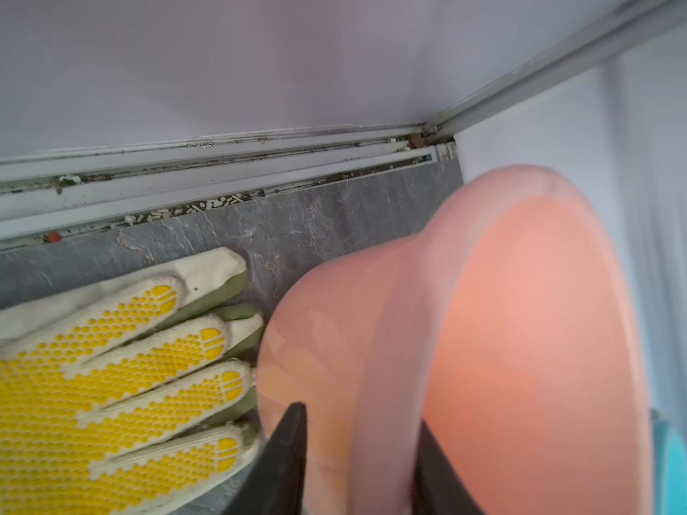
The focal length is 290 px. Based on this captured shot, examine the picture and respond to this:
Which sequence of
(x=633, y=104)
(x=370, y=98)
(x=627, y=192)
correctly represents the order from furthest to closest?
(x=627, y=192) → (x=633, y=104) → (x=370, y=98)

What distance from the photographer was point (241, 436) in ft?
0.634

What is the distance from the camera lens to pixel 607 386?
16.7 cm

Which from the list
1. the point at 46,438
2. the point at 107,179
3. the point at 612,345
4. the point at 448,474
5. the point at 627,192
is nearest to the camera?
the point at 448,474

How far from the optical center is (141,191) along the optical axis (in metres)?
0.226

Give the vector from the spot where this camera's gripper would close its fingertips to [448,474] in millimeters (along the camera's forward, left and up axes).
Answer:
(-28, -23, 2)

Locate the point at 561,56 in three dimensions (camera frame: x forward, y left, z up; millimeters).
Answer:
(320, -245, 211)

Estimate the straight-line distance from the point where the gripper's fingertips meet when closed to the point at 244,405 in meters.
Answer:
0.136

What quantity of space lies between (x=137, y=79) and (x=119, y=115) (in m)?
0.038

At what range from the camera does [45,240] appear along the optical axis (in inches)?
6.57

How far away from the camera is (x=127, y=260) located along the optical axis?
185 mm

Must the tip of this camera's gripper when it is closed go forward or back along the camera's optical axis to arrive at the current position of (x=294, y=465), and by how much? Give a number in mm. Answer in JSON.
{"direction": "back", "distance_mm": 18}

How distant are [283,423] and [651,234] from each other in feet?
1.490

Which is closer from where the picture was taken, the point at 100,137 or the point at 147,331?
the point at 147,331

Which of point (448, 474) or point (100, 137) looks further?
point (100, 137)

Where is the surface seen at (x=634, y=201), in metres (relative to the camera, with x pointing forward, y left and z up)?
(0.334, -0.340, 0.062)

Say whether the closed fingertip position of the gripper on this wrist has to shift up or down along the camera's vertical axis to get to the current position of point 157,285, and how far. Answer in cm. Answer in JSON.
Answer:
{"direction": "up", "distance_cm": 3.4}

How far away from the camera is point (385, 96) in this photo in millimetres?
302

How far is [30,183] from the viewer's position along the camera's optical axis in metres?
0.194

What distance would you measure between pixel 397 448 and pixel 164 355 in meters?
0.163

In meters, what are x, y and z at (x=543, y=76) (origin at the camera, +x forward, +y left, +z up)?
(0.342, -0.240, 0.203)

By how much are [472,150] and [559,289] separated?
34.0 cm

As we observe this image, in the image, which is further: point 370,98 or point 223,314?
point 370,98

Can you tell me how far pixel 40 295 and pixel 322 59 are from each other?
0.717ft

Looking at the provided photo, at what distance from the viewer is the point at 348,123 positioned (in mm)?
335

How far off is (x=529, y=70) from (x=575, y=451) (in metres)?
0.370

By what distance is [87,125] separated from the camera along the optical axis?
0.608 ft
